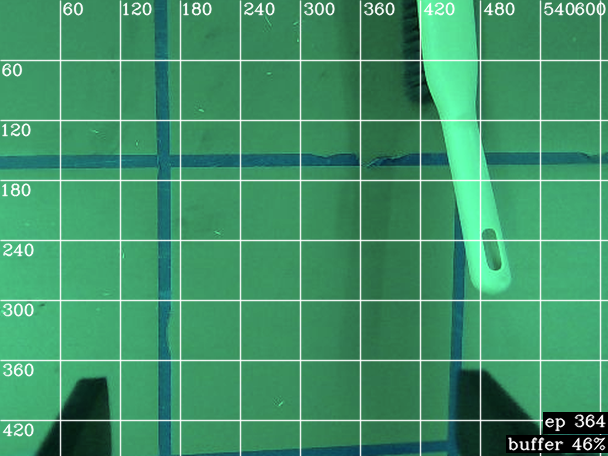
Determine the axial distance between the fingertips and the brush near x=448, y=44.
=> Looks like 24.7 cm.
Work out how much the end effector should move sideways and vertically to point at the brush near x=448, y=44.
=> Shift 13.2 cm to the right and 12.7 cm up.
